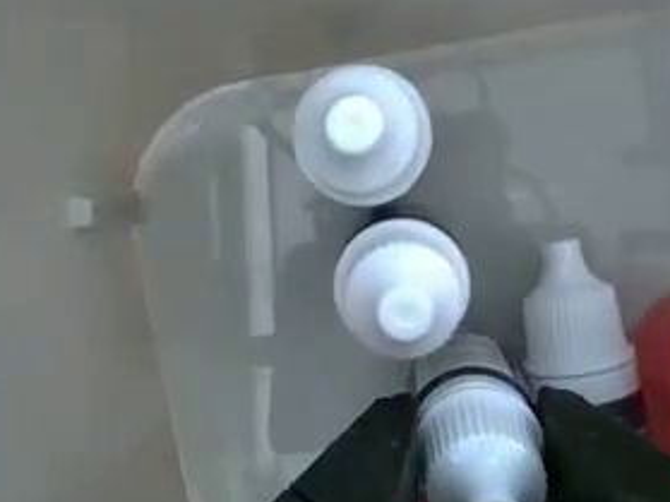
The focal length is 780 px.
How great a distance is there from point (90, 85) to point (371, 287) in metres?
0.045

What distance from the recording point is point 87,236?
0.387 ft

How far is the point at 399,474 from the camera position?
0.079 m

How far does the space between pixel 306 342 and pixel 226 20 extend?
0.184 feet

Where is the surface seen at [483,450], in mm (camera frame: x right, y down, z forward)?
(17, 23, 88)

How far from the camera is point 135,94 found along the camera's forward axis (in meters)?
0.115

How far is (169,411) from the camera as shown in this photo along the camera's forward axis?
0.136 metres

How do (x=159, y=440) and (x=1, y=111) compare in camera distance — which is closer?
(x=1, y=111)

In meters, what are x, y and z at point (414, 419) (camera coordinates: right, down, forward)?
(0.010, 0.021, 0.095)

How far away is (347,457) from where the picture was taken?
83 mm

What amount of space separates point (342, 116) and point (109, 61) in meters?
0.033

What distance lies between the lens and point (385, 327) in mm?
92

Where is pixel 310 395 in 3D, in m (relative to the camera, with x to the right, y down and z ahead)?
(-0.004, 0.025, 0.135)

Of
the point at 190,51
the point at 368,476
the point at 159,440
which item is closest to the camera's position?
the point at 368,476

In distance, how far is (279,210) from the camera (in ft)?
0.437

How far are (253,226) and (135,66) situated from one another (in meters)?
0.036

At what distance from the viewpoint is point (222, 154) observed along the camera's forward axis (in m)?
0.133

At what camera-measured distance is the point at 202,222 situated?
5.28 inches

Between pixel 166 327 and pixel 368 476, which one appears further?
pixel 166 327

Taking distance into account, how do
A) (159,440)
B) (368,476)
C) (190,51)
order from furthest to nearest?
(159,440)
(190,51)
(368,476)

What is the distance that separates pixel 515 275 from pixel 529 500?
5.1cm

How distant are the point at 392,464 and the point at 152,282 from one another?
0.221ft

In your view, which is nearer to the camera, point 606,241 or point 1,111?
point 1,111
